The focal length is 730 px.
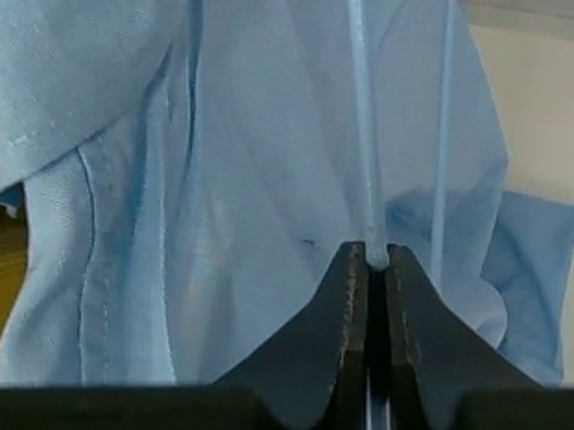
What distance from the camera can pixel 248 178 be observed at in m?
0.166

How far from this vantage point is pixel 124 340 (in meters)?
0.146

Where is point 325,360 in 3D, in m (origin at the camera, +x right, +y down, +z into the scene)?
(0.005, 0.018, 0.089)

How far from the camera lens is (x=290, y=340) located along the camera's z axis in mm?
98

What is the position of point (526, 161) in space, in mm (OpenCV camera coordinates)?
(178, -39, 517)

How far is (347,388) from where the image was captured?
0.081m

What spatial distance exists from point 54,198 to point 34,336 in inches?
0.98

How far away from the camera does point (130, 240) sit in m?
0.142

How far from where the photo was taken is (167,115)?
14.1cm

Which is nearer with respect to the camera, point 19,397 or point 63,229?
point 19,397

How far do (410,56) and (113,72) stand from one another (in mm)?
211

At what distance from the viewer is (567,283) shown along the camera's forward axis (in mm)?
487

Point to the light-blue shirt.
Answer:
(213, 87)

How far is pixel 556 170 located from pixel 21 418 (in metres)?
0.521

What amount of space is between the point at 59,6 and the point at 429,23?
237 millimetres

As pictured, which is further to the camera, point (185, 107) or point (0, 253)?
point (0, 253)

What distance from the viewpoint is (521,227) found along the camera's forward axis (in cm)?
48.5

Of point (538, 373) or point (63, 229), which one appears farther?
point (538, 373)
